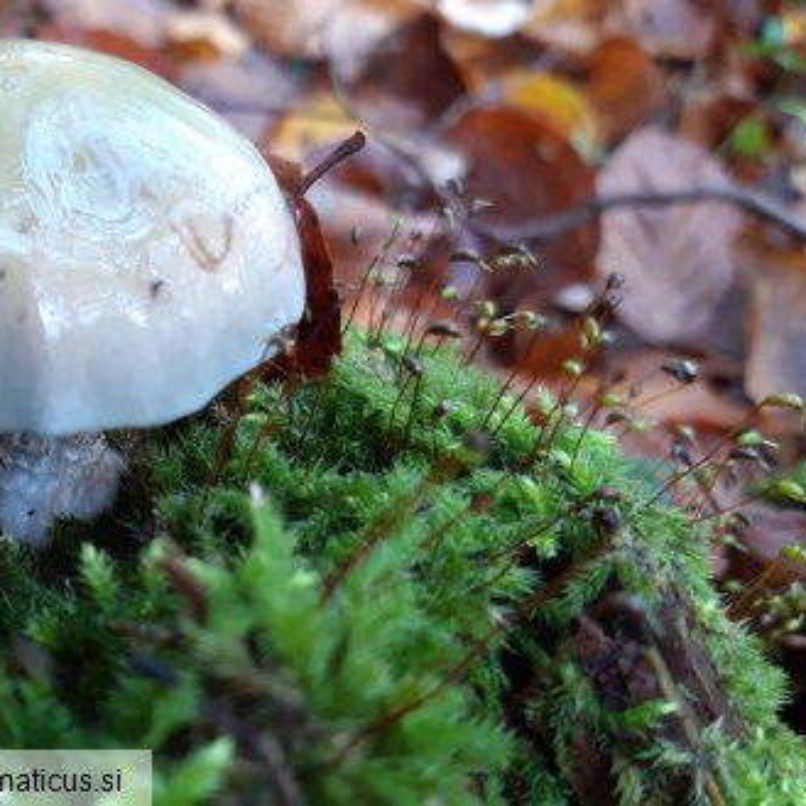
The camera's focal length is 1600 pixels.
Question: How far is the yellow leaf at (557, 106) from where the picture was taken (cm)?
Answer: Maybe 44.2 centimeters.

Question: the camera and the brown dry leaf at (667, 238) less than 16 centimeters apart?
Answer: No

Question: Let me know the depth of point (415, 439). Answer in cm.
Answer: It's about 24.6 centimeters away.

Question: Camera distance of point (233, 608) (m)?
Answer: The camera is 0.194 meters from point (233, 608).

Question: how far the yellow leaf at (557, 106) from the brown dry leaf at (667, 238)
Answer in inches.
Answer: Straight line: 3.2 inches.

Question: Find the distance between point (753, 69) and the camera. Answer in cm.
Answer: 49.7 centimeters or so.

